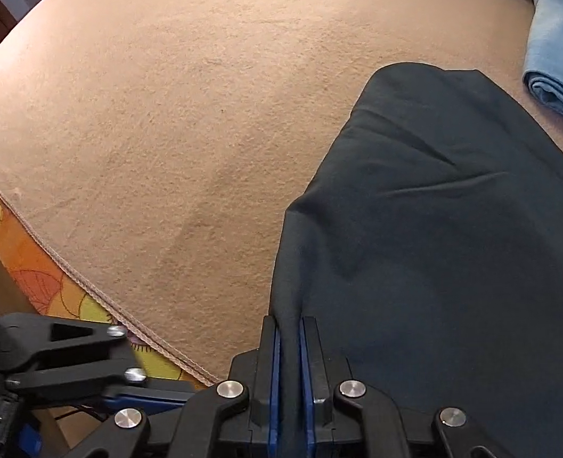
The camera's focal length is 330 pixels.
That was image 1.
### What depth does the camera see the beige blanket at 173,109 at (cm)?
23.0 cm

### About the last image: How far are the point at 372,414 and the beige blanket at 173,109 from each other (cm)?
23.6 cm

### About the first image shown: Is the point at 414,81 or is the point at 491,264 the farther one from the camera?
the point at 414,81

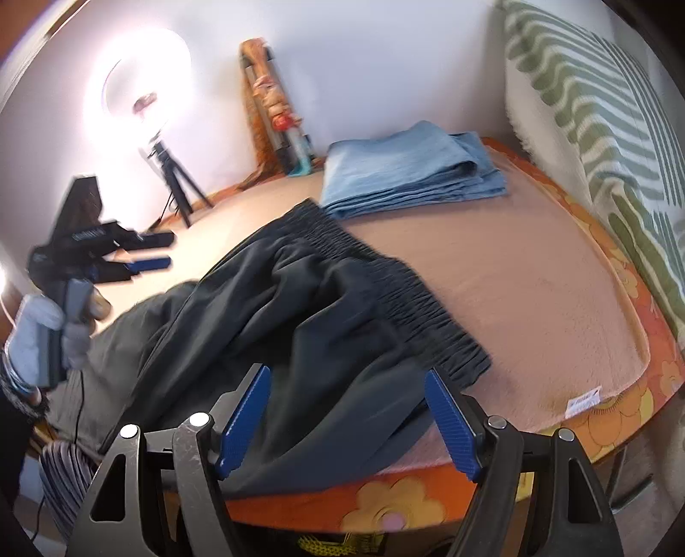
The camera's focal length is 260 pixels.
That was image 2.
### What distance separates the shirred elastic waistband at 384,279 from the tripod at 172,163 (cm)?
50.9 cm

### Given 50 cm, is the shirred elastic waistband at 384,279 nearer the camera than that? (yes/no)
yes

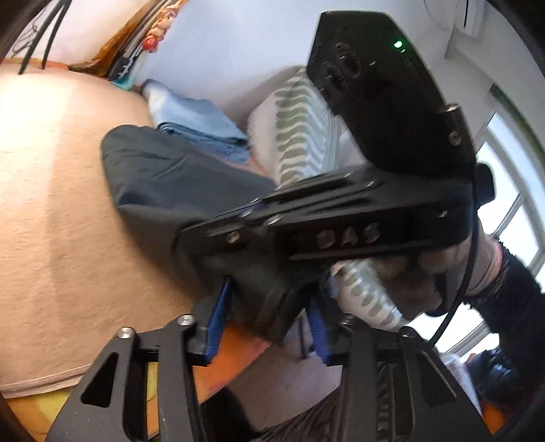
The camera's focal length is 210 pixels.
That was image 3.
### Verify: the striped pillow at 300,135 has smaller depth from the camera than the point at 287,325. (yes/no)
no

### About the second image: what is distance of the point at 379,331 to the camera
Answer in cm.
20.1 cm

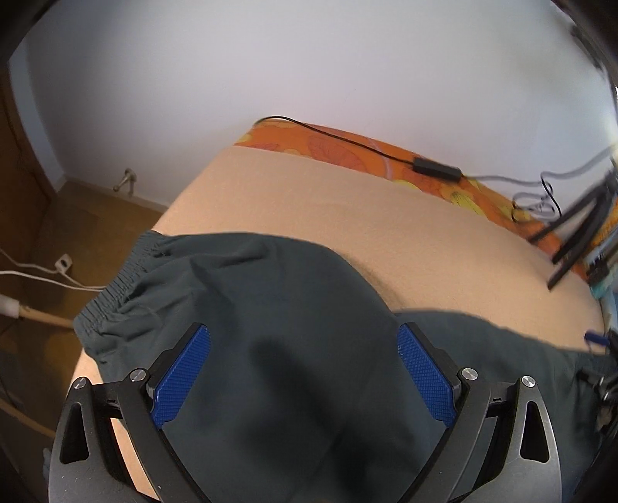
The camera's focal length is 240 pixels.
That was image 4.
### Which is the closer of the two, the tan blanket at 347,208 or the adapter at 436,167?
the tan blanket

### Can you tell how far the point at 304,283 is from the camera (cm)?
13.7 cm

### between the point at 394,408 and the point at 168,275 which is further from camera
the point at 168,275

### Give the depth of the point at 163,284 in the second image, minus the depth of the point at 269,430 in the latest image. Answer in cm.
28.9 cm

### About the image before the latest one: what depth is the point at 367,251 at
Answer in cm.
6.7 cm

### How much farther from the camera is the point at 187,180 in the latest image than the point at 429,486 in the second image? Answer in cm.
33.8 cm

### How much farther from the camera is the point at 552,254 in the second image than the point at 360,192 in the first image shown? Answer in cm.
6.3 cm

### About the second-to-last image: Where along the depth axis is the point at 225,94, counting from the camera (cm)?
54.0 cm

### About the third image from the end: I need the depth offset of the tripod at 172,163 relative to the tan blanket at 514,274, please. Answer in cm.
18.5 cm

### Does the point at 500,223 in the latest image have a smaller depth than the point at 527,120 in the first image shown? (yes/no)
no

